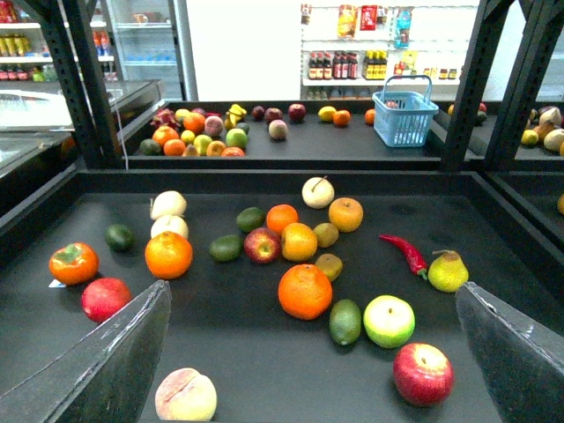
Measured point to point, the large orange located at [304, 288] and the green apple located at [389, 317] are 0.148 m apart.
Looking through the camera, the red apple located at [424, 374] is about 0.482 m away.
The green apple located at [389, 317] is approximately 0.084 m in width.
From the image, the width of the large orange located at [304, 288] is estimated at 0.097 m.
